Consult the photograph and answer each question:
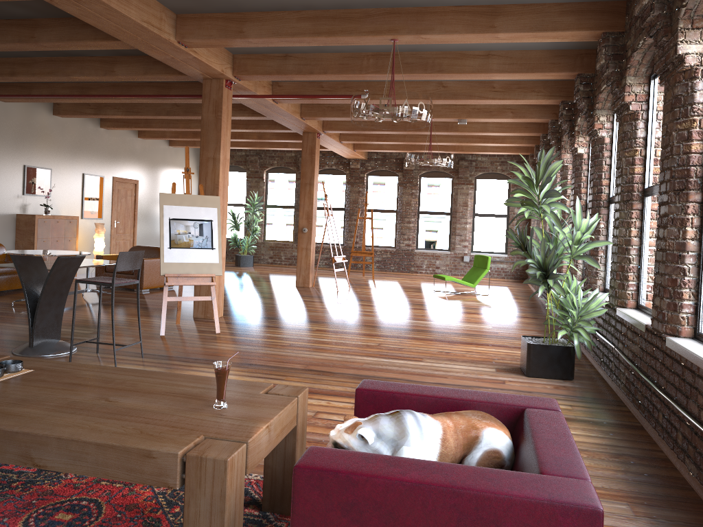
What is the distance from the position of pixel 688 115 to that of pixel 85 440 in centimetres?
381

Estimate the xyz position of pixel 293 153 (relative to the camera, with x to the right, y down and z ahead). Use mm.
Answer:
(-1637, -2316, 17158)

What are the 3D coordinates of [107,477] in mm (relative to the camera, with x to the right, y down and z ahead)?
(-806, 802, 2010)

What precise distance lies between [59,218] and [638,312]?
1012 centimetres

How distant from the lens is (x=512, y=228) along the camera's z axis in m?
16.0

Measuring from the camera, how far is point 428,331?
769 cm

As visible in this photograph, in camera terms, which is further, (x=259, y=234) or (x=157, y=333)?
(x=259, y=234)

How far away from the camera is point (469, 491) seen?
1673 millimetres

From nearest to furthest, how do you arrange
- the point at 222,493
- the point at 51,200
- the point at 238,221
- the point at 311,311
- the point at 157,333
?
1. the point at 222,493
2. the point at 157,333
3. the point at 311,311
4. the point at 51,200
5. the point at 238,221

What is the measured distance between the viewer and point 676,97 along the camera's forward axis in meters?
3.96

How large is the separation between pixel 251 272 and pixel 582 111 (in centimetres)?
989

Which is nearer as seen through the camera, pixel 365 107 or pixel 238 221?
pixel 365 107

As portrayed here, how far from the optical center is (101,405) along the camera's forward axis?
7.84 feet

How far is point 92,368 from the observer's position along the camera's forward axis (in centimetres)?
296

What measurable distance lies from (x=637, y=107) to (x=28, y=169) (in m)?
10.2

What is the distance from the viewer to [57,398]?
2.46 metres

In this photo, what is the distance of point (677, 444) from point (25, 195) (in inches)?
432

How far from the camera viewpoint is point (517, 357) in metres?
6.32

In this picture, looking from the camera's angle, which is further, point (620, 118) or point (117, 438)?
point (620, 118)

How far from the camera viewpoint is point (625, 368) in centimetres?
489

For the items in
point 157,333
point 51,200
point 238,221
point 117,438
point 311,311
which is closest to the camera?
point 117,438

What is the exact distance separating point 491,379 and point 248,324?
3.38 m

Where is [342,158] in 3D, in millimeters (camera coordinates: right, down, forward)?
(-238, -2122, 16849)
